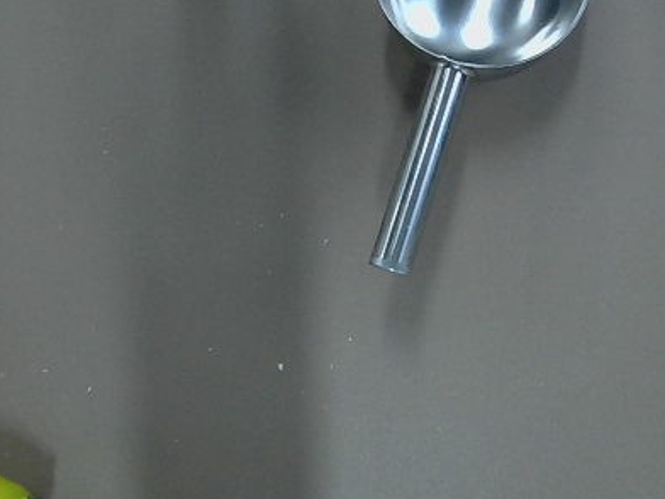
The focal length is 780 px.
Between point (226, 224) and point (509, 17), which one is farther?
point (226, 224)

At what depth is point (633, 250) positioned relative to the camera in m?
0.382

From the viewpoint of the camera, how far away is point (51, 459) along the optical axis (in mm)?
415

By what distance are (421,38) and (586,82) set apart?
92mm

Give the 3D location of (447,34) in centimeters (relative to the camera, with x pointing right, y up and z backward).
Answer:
(5.3, 10.0, -35.7)

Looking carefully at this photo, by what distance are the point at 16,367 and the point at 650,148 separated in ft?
1.115

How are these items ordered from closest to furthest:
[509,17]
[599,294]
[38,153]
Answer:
[509,17] < [599,294] < [38,153]

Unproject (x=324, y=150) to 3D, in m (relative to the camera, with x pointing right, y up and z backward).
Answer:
(-0.004, 0.050, -0.396)

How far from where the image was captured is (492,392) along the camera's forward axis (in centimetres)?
39.2

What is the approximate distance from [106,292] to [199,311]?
49mm

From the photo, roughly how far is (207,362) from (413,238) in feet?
0.438

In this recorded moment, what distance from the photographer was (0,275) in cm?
41.5

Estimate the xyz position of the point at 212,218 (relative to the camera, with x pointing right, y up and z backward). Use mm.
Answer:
(-61, 16, -403)

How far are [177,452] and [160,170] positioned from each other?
143 mm

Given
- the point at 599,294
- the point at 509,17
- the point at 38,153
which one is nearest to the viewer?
the point at 509,17

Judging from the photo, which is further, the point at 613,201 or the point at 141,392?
the point at 141,392

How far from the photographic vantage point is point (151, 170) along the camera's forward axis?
40.5 centimetres

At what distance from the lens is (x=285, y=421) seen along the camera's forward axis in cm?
40.2

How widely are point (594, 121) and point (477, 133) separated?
5.8 centimetres

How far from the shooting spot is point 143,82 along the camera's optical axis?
0.404 m

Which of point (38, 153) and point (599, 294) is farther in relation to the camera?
point (38, 153)

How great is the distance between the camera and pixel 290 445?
1.320ft

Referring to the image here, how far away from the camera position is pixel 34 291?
0.413 metres
